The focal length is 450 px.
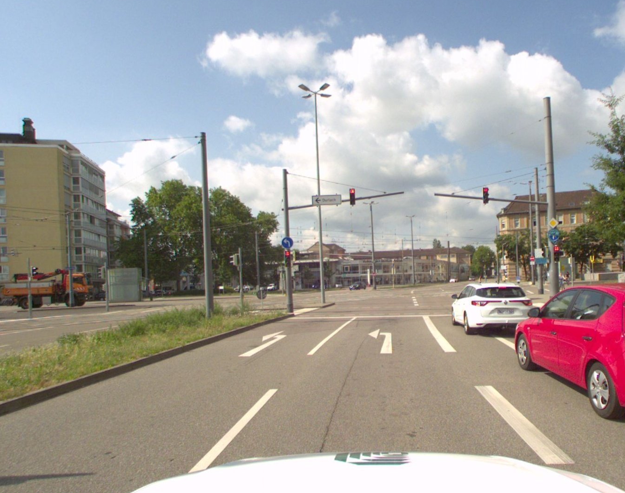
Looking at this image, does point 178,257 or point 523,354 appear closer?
point 523,354

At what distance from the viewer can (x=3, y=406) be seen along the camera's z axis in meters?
5.76

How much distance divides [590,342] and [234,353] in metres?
7.08

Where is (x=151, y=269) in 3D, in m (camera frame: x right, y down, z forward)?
(-25.27, 3.92, 75.96)

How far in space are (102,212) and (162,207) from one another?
10.7 meters

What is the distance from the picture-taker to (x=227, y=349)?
10.6 metres

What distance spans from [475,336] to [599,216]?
7.48 meters

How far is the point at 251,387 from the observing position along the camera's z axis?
6666 millimetres

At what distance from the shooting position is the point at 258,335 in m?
13.2

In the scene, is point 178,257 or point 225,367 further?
point 178,257

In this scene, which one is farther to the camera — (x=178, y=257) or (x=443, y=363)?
(x=178, y=257)

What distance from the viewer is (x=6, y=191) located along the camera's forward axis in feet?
231

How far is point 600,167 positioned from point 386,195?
10879mm

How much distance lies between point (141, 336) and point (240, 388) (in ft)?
26.6

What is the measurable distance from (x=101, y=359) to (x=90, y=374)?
5.70 ft

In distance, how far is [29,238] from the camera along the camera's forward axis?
70.1 m

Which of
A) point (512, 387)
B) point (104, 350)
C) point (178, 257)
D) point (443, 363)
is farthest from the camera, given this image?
point (178, 257)

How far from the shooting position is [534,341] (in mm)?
6519

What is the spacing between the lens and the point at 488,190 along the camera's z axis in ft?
74.1

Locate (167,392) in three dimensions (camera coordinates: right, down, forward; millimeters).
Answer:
(-1970, 2023, 6408)

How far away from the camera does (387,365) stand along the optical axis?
7831 mm

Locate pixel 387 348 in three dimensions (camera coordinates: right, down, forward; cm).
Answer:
(173, 228, 987)

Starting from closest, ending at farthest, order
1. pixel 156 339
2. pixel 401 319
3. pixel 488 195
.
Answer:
pixel 156 339 → pixel 401 319 → pixel 488 195
